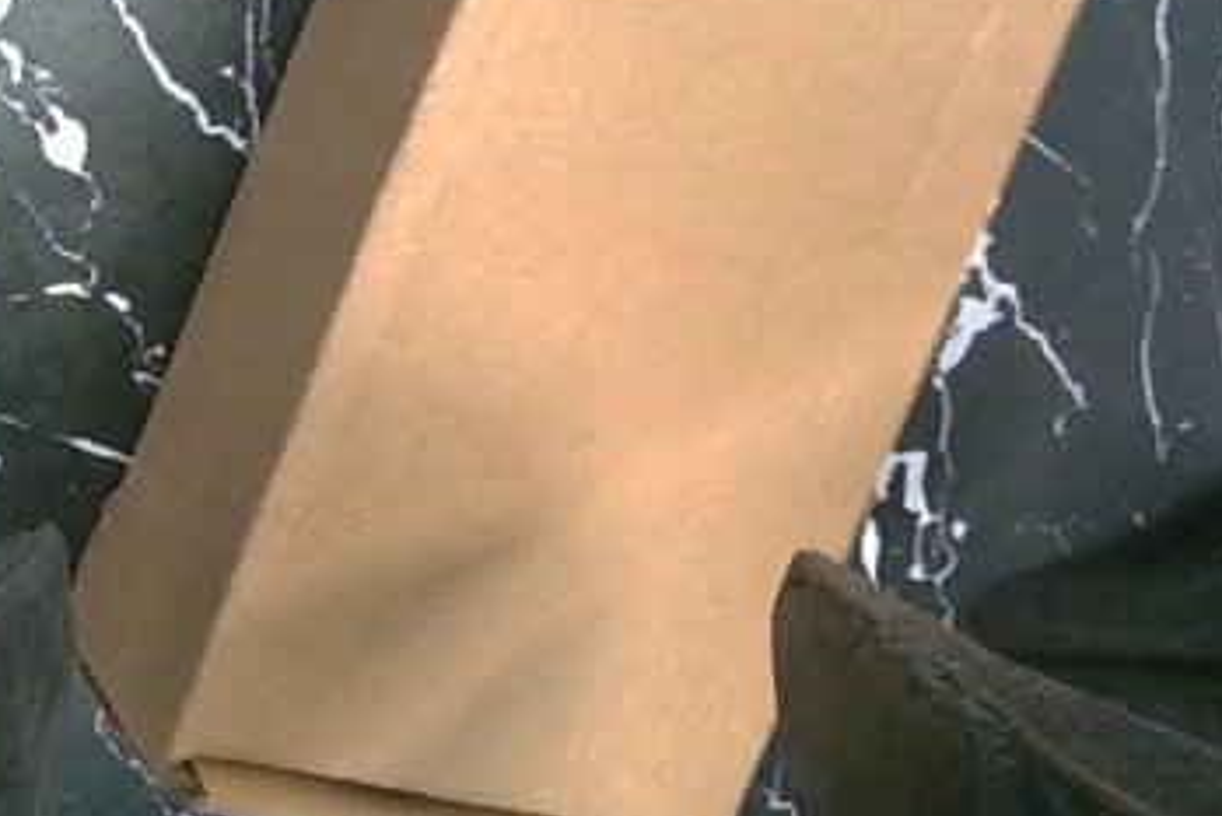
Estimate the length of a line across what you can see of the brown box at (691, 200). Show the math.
True size ≈ 9.6 cm
Endpoints: (303, 42), (945, 304)
Apparent size = sqrt((945 - 303)^2 + (304 - 42)^2) = 693 px
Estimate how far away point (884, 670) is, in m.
0.117
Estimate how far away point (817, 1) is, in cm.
17.0
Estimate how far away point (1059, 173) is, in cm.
28.1
